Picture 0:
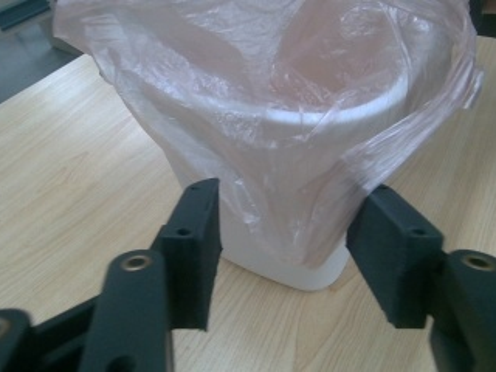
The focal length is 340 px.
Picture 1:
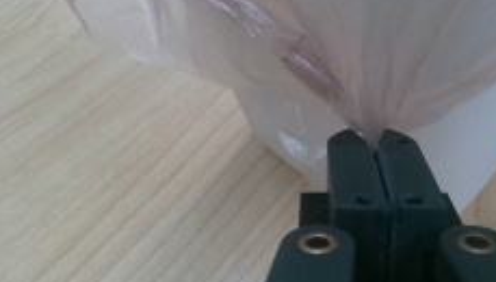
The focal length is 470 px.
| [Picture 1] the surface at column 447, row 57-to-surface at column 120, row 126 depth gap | 12 centimeters |
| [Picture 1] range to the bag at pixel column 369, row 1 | 11 centimeters |
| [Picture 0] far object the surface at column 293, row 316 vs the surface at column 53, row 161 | the surface at column 53, row 161 |
